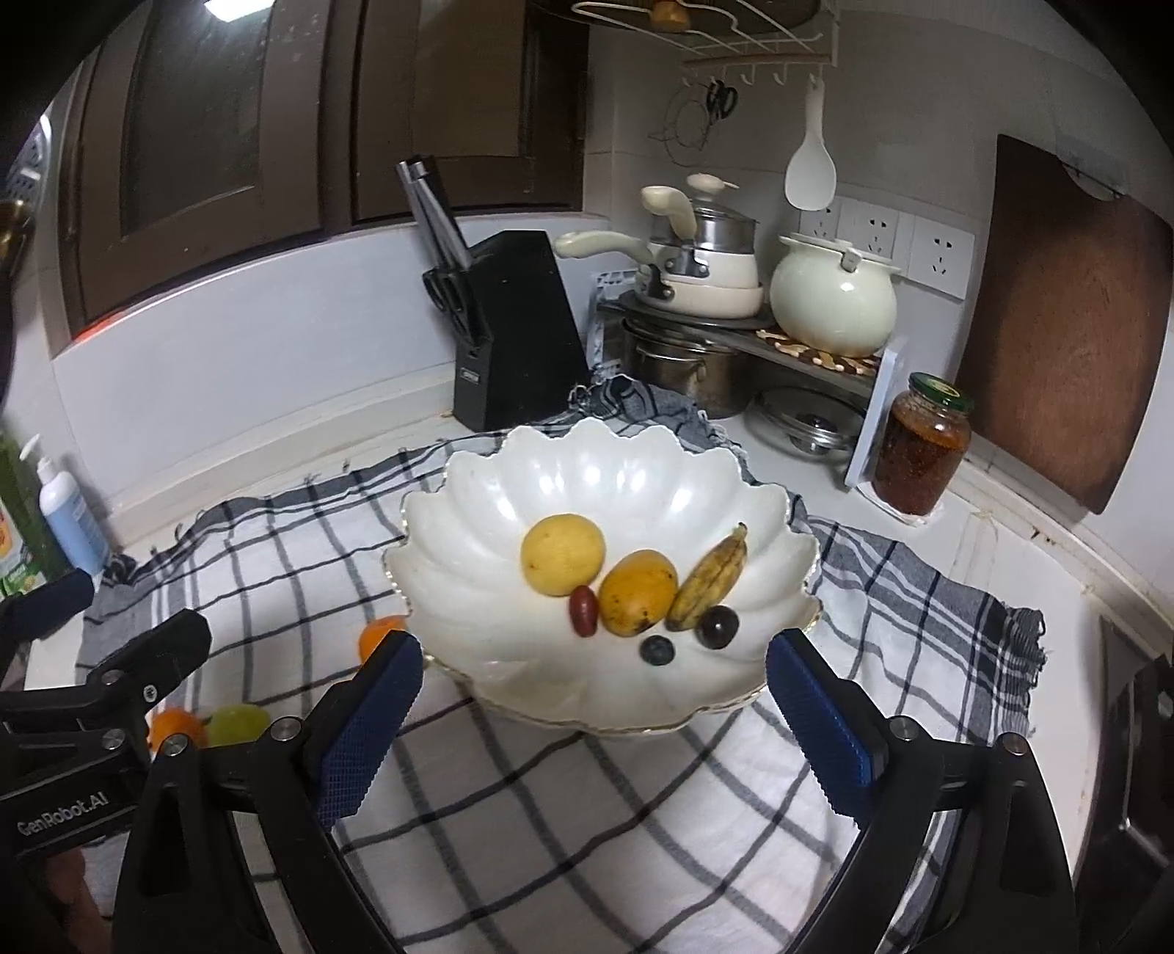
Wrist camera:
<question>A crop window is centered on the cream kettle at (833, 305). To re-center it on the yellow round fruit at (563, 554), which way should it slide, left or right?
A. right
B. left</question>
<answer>B. left</answer>
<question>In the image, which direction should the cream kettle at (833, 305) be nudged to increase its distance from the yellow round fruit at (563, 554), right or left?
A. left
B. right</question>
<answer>B. right</answer>
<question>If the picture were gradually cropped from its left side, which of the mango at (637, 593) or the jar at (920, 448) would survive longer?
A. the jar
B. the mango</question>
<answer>A. the jar</answer>
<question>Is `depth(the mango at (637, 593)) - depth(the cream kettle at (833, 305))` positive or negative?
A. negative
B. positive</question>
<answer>A. negative</answer>
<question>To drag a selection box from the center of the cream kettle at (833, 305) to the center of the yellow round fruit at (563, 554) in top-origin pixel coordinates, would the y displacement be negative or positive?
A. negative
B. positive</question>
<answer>B. positive</answer>
